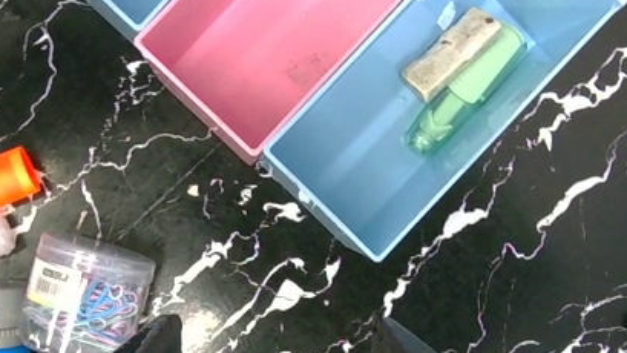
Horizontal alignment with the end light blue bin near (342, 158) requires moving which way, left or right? right
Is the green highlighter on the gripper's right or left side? right
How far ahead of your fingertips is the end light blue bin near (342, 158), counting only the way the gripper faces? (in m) 0.178
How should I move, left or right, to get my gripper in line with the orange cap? left
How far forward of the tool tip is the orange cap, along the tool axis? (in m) 0.155
